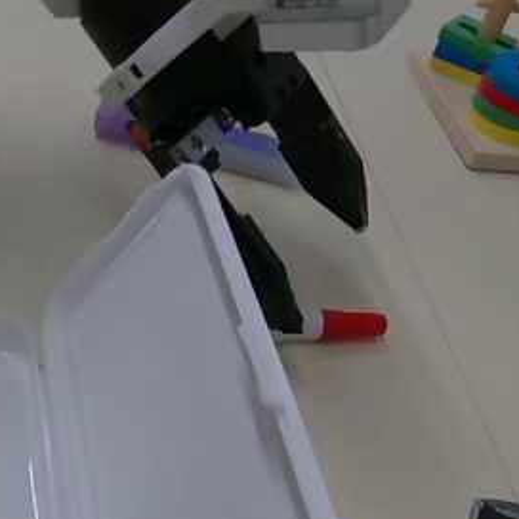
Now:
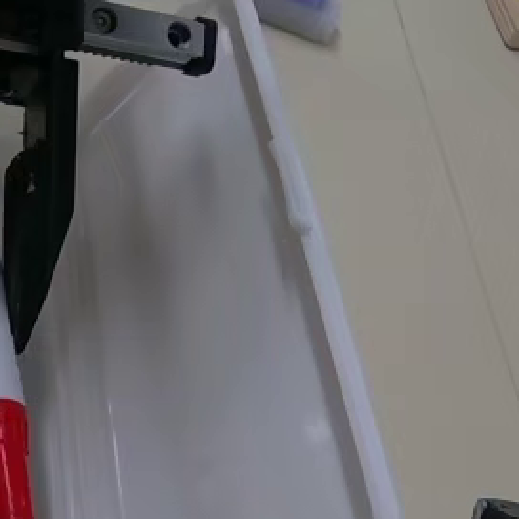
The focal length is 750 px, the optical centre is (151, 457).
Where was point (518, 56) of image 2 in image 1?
[479, 176]
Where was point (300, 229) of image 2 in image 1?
[274, 409]
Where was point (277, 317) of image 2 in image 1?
[261, 495]
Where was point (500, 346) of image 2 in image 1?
[500, 465]
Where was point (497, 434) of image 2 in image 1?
out of view
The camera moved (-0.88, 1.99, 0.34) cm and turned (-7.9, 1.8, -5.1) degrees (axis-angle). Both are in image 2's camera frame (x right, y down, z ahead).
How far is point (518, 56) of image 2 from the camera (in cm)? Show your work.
Match in image 1: (479, 176)
Lens distortion: too large to triangulate
Estimated depth ≈ 44.0 cm
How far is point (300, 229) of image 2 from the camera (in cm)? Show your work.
Match in image 1: (274, 409)
Lens distortion: small
Corrected for the turn = (274, 409) rotated by (7.9, -1.8, 5.1) degrees = (260, 315)
Disparity in y = 315 − 229 = 86 px
Pixels from centre = 315 − 457 = -142 px
Depth = (focal length × move down − pixels from centre × move ahead) / disparity = (750 × 1.99 − (-142) × 0.34) / 86 = (1492.5 − (-48.28)) / 86 = 1540.78 / 86 = 17.9 cm
